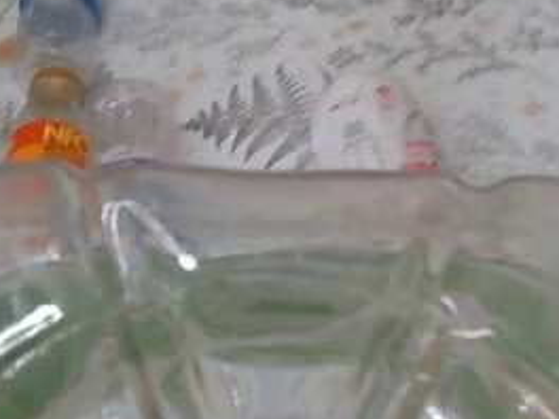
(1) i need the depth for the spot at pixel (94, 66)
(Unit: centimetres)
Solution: It's roughly 67.0 centimetres from the lens.
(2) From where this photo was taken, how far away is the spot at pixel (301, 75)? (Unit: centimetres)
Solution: 61.5 centimetres from the camera.
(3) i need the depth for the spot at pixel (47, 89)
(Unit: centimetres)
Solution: Close to 61.0 centimetres.
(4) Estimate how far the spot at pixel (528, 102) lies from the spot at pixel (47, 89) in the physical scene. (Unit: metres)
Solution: About 0.346 metres.
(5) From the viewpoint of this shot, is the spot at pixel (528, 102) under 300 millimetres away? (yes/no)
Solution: no
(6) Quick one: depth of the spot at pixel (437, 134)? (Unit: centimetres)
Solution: It's about 55.8 centimetres away.
